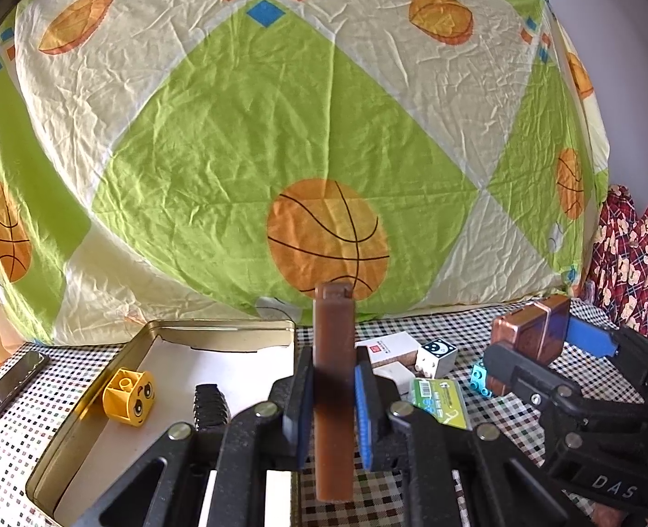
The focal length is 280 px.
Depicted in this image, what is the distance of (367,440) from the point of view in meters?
0.068

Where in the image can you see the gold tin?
(88, 398)

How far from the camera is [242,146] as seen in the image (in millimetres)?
282

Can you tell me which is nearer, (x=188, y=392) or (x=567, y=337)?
(x=567, y=337)

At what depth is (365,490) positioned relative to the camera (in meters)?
0.155

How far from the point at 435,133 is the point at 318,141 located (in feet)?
0.532

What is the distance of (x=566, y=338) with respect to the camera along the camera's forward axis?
0.423 feet

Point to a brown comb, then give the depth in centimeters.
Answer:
(333, 384), 10.1 centimeters

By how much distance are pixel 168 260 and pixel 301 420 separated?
0.998 ft

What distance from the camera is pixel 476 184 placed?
0.366 meters

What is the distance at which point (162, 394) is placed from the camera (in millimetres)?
237

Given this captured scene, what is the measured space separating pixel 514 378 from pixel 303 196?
0.902 ft

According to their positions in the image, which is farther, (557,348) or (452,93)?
(452,93)

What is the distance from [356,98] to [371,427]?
33.7cm

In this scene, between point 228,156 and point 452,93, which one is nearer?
point 228,156

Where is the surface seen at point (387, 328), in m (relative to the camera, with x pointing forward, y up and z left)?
(0.398, -0.095, -0.093)

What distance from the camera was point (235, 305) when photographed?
0.357 metres

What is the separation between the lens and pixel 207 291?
33.9 cm

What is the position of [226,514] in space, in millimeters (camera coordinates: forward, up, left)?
(38, -50, 21)
